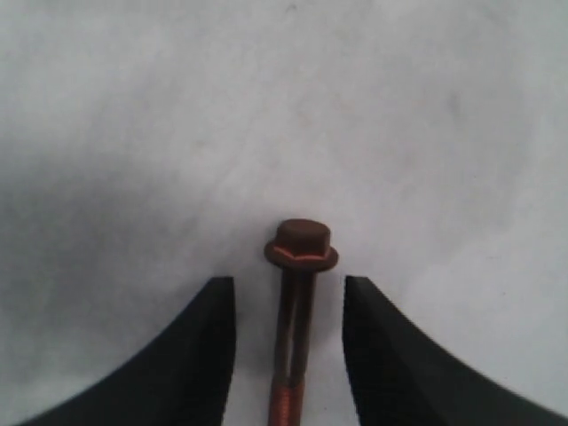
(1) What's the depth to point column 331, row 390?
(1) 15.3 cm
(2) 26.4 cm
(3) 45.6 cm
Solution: 1
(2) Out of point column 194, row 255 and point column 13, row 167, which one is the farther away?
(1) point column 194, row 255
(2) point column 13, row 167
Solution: 1
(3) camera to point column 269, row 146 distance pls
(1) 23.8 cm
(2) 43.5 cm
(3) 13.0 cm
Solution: 3
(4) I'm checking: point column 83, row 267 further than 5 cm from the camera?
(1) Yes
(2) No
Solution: 1
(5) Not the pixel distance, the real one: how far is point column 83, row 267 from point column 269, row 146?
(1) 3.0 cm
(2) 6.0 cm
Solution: 2
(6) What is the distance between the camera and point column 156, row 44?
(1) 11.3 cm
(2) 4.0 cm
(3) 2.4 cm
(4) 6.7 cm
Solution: 1
